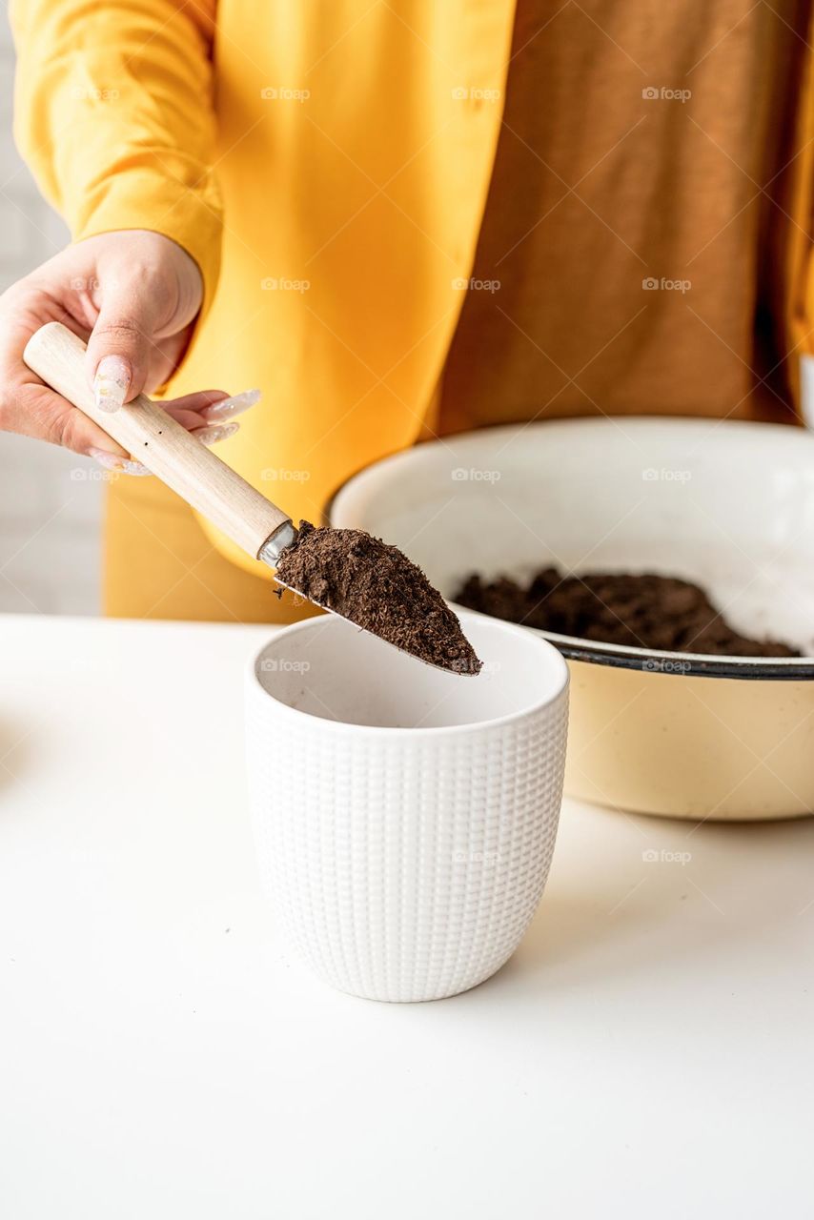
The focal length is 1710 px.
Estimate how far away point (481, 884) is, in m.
0.653
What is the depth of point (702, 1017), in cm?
68.3
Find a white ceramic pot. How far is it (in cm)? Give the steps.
Location: (404, 801)
Opposite edges: (400, 654), (412, 998)
Span in pixels = sqrt((412 - 400)**2 + (998 - 654)**2) = 344 px
Physical span ~ 13.2 cm
Distance from the camera = focal length * physical span / span in pixels = 1710 * 13.2 / 344 = 65.6 cm
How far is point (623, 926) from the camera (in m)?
0.739
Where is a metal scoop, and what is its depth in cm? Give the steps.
Location: (173, 457)
Opposite edges: (30, 336), (462, 670)
Span in pixels = sqrt((462 - 30)**2 + (670 - 336)**2) = 546 px
Physical span ~ 22.5 cm
Distance from the camera = focal length * physical span / span in pixels = 1710 * 22.5 / 546 = 70.5 cm
